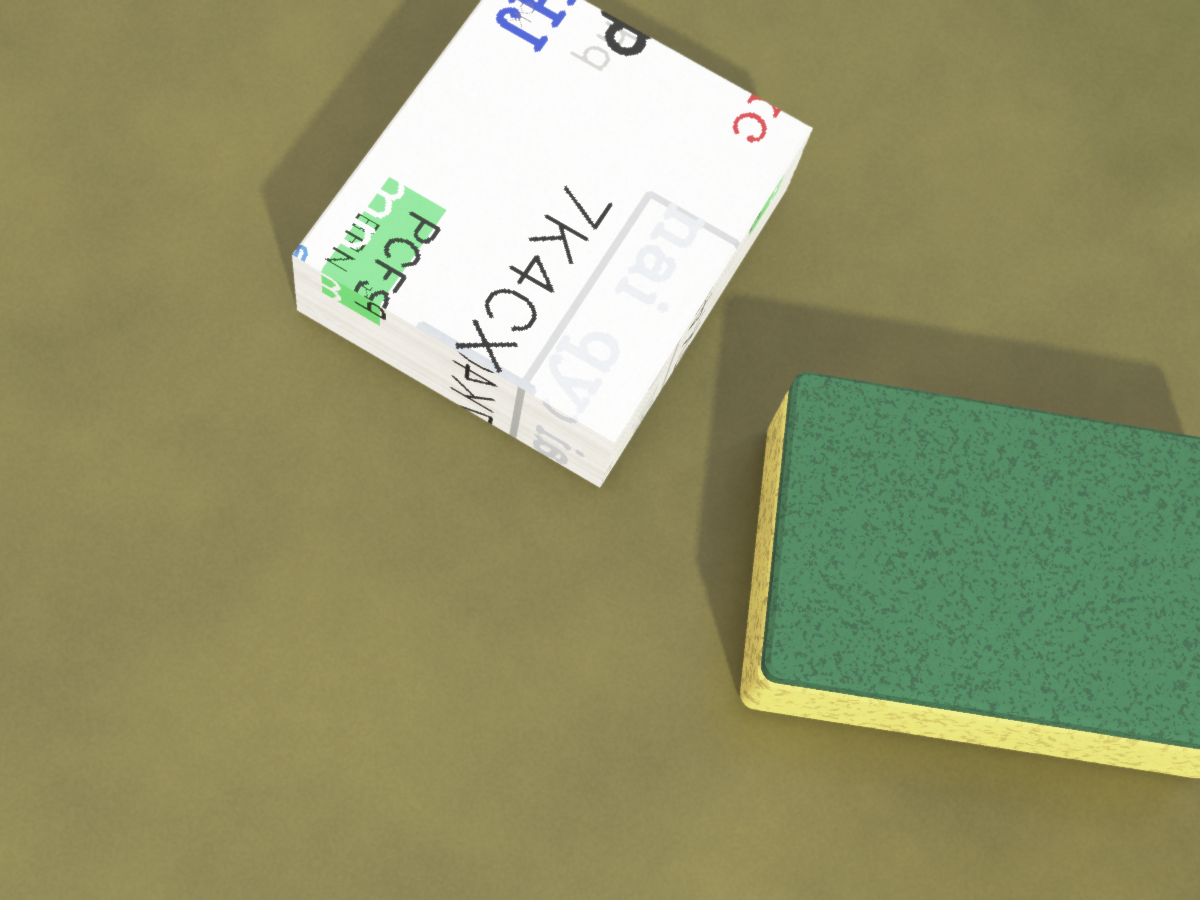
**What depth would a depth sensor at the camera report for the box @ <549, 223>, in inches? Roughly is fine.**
15

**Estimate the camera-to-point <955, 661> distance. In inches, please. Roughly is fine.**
14

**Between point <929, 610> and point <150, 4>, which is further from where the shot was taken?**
point <150, 4>

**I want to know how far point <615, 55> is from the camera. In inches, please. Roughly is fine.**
15

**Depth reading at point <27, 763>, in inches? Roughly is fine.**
14

